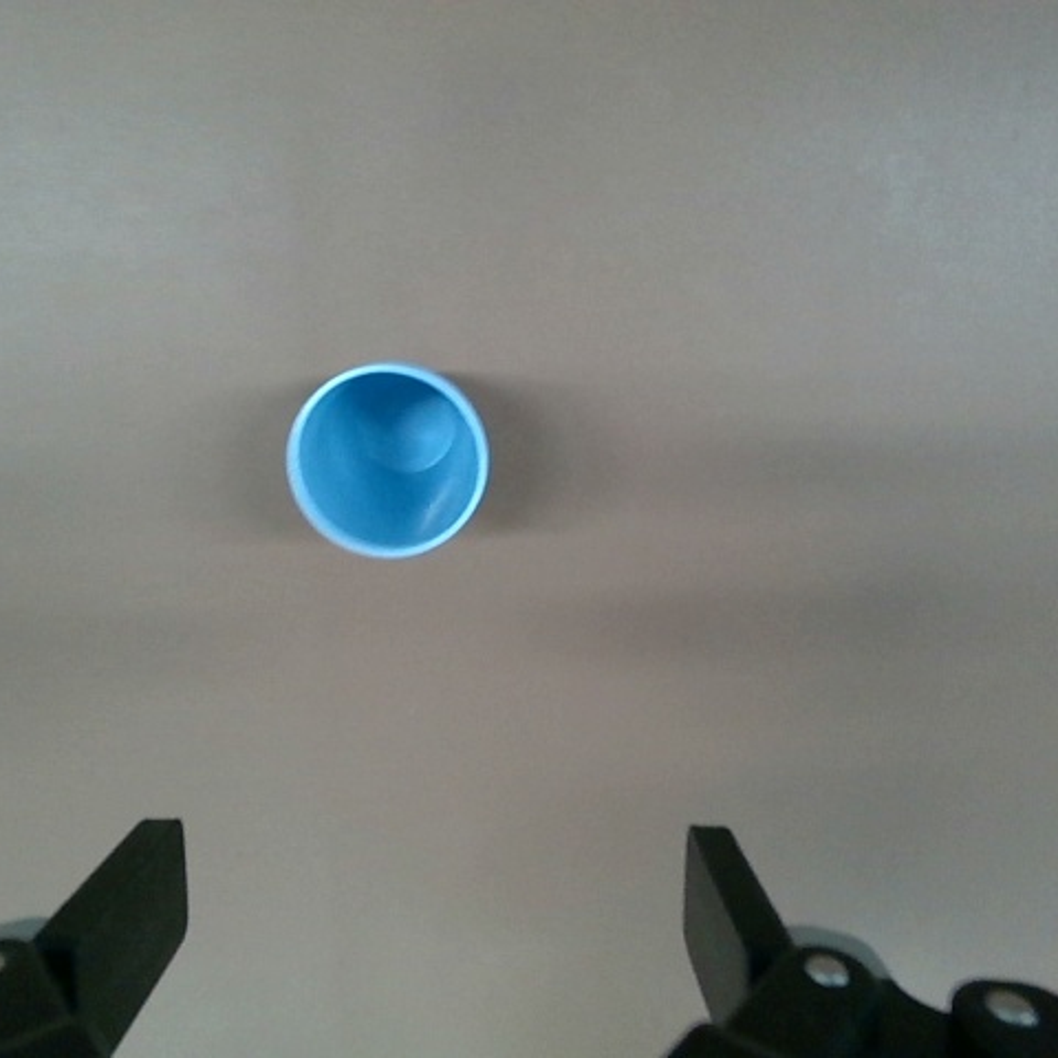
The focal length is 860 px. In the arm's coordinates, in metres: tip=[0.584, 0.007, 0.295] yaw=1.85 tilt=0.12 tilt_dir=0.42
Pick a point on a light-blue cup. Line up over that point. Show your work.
Light-blue cup: pixel (389, 446)
Where the gripper would land: (462, 514)
Gap right in the picture: about -0.037 m
Gap up in the picture: about 0.037 m
Picture right, in the arm's axes = (cos(yaw), sin(yaw)) = (cos(1.85), sin(1.85)) = (-0.276, 0.961)
Picture up, in the arm's axes = (-sin(yaw), cos(yaw)) = (-0.961, -0.276)
Move = gap right * picture right + gap up * picture up = -0.037 * (-0.276, 0.961) + 0.037 * (-0.961, -0.276) = (-0.025, -0.046) m
Target = tip + move = (0.584, 0.007) + (-0.025, -0.046) = (0.559, -0.039) m
Distance to move = sqrt((-0.025)^2 + (-0.046)^2) = 0.052 m
Lined up to begin with (within 0.02 m)? 0.052 >= 0.02, so no
